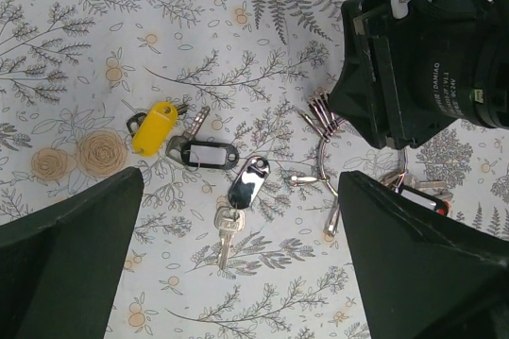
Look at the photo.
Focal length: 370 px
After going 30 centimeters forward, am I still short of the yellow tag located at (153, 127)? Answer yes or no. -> no
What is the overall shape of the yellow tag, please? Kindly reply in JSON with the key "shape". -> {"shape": "rounded rectangle"}
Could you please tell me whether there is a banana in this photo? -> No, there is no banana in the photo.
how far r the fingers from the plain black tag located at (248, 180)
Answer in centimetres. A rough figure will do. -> It's 17 centimeters.
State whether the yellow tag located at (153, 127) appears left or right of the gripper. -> That's left.
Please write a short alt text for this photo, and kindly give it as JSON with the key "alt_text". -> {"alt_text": "Key tags and a key lying on a pale surface with a botanical pattern, seen between two dark gripper jaws"}
